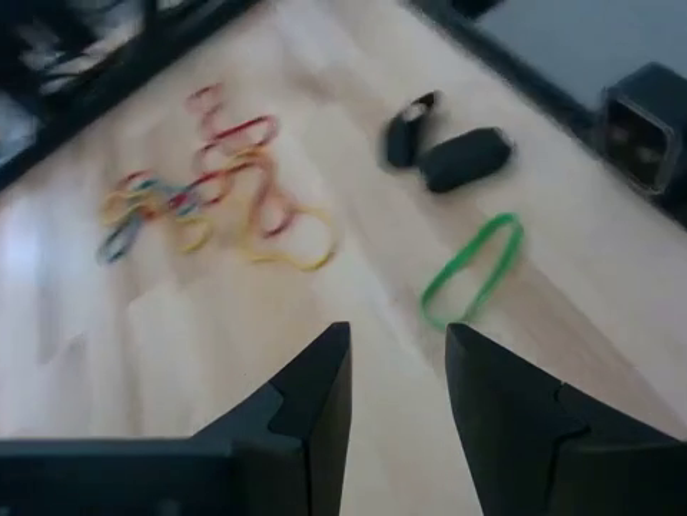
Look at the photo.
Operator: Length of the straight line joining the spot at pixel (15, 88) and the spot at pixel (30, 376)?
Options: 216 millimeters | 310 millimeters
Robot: 310 millimeters
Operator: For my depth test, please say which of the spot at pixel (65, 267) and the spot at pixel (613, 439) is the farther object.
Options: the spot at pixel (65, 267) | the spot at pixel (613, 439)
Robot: the spot at pixel (65, 267)
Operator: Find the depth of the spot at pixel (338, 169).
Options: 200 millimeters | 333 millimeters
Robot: 333 millimeters
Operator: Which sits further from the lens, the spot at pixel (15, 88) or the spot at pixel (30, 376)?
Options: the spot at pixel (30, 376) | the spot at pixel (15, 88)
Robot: the spot at pixel (15, 88)
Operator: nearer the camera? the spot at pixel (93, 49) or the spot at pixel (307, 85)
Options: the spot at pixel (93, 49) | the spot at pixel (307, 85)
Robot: the spot at pixel (307, 85)
